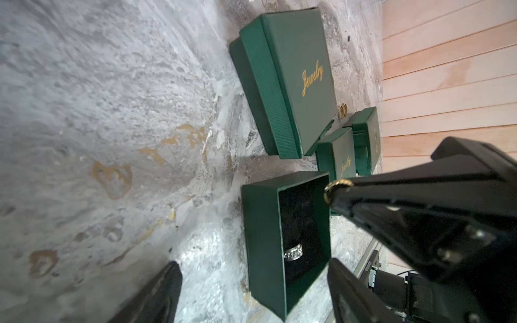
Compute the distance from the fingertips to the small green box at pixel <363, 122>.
about 261 mm

